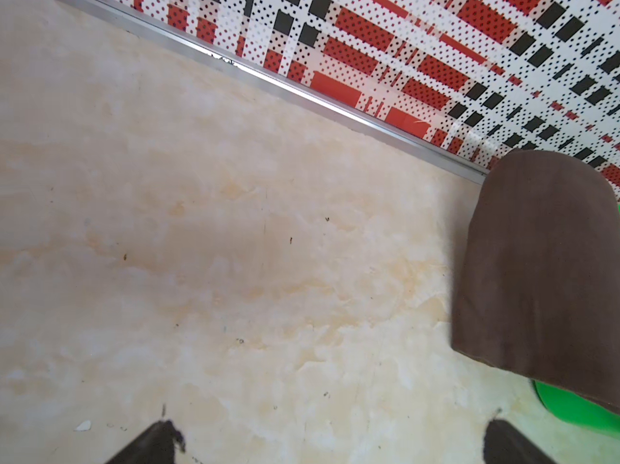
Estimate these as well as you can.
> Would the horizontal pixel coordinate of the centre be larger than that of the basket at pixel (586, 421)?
no
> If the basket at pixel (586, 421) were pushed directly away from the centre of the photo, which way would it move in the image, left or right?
right
